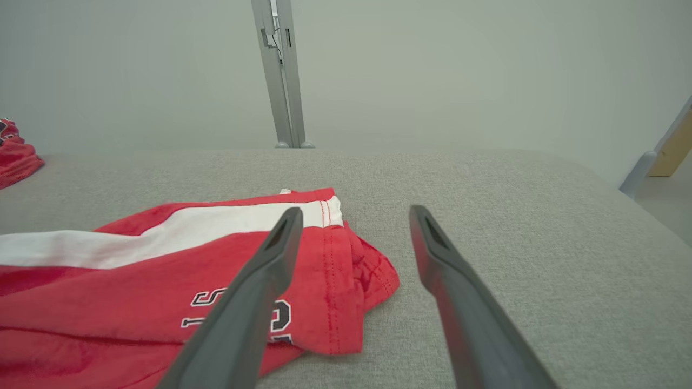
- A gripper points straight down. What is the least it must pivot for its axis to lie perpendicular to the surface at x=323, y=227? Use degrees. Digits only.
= 8
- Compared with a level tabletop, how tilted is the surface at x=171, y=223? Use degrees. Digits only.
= 26
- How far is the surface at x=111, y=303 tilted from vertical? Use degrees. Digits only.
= 66
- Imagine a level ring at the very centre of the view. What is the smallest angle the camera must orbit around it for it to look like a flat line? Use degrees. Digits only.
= 36
